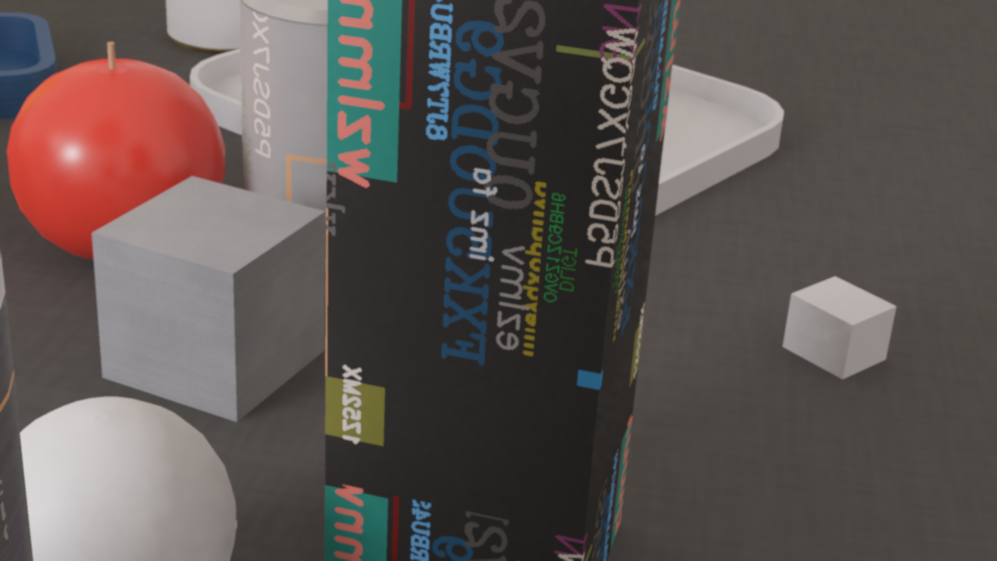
| lens-to-block seen at <210, 295> distance (metres) | 0.494 |
| range the surface at <53, 459> to the block seen at <210, 295> (metres) | 0.123 |
| the surface at <84, 294> camera range (metres) | 0.585 |
| camera range to the surface at <30, 57> (metres) | 0.806 |
| the surface at <463, 428> z distance from camera (metres) | 0.393 |
| distance from the surface at <425, 170> to the surface at <463, 428> (metres) | 0.072 |
| the surface at <425, 170> range from camera (metres) | 0.364 |
